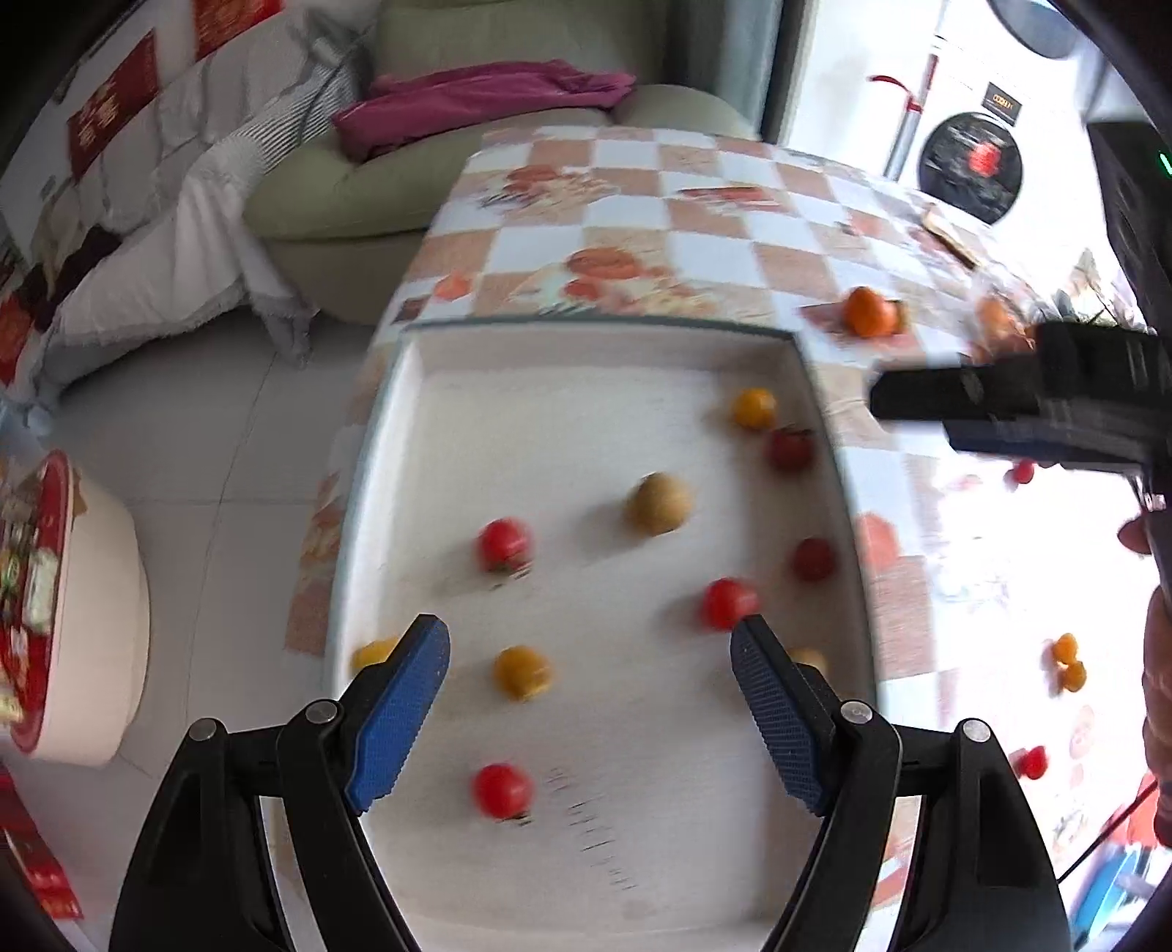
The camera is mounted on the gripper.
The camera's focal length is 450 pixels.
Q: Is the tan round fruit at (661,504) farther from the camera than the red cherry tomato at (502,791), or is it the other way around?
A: the tan round fruit
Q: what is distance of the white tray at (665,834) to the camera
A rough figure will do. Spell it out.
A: fourteen centimetres
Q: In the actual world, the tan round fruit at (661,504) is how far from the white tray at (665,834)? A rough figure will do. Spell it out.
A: fourteen centimetres
